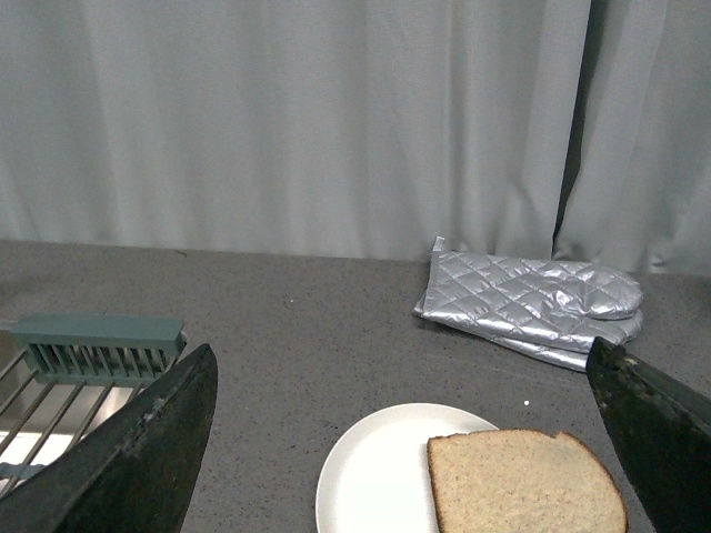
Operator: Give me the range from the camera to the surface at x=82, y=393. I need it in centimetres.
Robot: Close to 45.8 cm.
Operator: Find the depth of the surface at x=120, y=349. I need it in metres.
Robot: Roughly 0.470 m from the viewpoint.
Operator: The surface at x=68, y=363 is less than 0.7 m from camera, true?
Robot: Yes
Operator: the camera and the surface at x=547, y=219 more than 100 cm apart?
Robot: No
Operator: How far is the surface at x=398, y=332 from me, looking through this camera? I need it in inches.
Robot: Estimated at 20.6 in.
